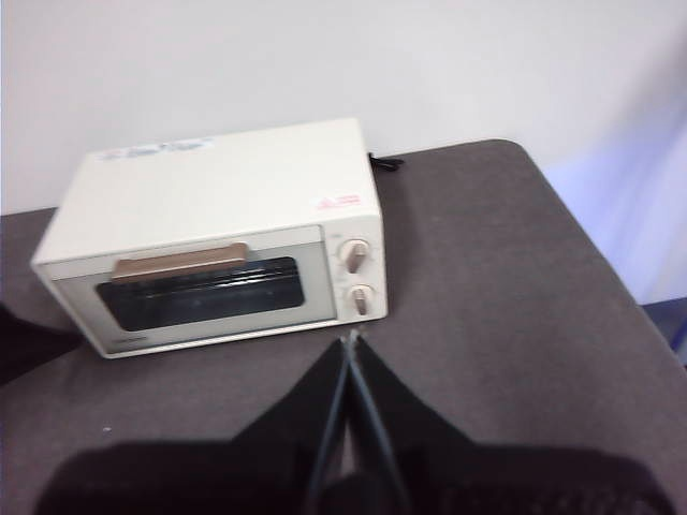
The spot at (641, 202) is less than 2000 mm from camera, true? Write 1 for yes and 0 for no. 1
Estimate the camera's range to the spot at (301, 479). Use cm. Around 6.6 cm.
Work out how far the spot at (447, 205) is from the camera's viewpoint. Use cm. Roughly 82.1 cm.
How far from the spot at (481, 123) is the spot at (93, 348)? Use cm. Roughly 75.4 cm in a straight line.
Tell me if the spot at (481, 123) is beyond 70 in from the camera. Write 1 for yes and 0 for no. 0
